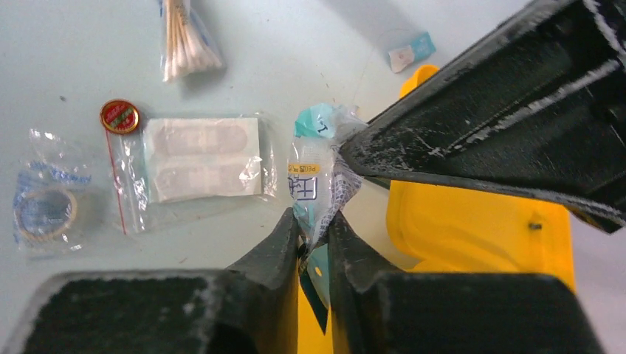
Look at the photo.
Operator: 90 millimetres: is the bagged tape roll at (45, 210) farther than that from the camera?
Robot: yes
Operator: distance from camera to the surface at (388, 18), in mm? Roughly is fine. Spell it out.
Robot: three hundred forty-eight millimetres
Operator: Guess how far the surface at (382, 52) is from the lens. Give it in mm. Roughly is fine. Spell it out.
Robot: three hundred forty-two millimetres
Operator: Along the viewing direction, how far away is the surface at (596, 248), in mm? Roughly is fine. Spell it out.
Robot: four hundred forty millimetres
Operator: How far away does the surface at (42, 277) sit from the point where this was shot, in mm? Roughly is fine. Spell it out.
Robot: two hundred seventeen millimetres
Operator: If I drew a straight line from the surface at (345, 58) to the bagged tape roll at (45, 210), how long would it be, in mm? Roughly is fine. Spell it out.
Robot: two hundred eighty-two millimetres
